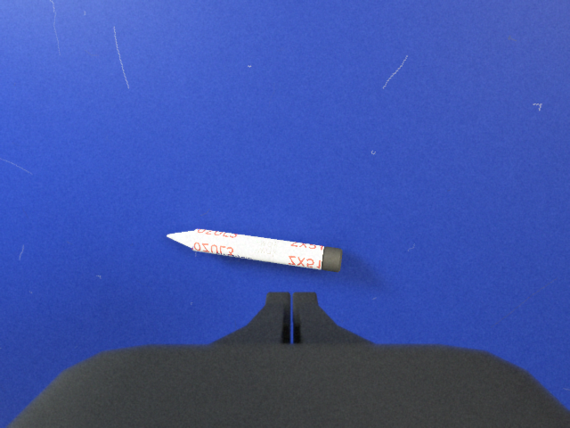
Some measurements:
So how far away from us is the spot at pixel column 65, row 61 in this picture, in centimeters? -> The estimated depth of the spot at pixel column 65, row 61 from the camera is 17.0 centimeters.
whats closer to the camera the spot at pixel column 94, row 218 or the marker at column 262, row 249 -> Between the marker at column 262, row 249 and the spot at pixel column 94, row 218, the nearer to the camera turns out to be the marker at column 262, row 249.
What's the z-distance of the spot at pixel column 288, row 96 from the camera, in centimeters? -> The depth of the spot at pixel column 288, row 96 is 15.6 centimeters.
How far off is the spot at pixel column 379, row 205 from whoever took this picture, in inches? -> The camera is separated from the spot at pixel column 379, row 205 by 6.6 inches.
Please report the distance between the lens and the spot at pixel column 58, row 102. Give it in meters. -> The camera sees the spot at pixel column 58, row 102 at a depth of 0.181 meters.
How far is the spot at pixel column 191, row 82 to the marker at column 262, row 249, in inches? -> Straight-line distance, the spot at pixel column 191, row 82 to the marker at column 262, row 249: 3.6 inches.
